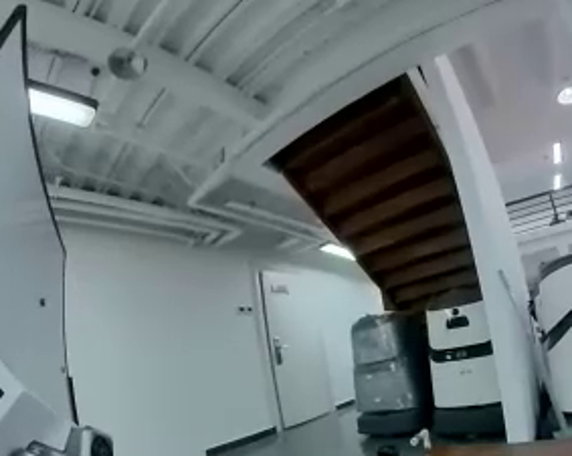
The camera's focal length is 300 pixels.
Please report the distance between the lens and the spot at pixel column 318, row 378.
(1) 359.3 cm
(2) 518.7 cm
1
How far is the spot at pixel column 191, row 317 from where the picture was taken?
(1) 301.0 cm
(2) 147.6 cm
1
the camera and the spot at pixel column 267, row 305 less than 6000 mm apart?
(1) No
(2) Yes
2
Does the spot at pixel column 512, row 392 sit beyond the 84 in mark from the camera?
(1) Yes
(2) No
2
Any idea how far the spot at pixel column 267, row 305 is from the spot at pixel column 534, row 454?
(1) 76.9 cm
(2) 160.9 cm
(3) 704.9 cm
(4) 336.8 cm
4
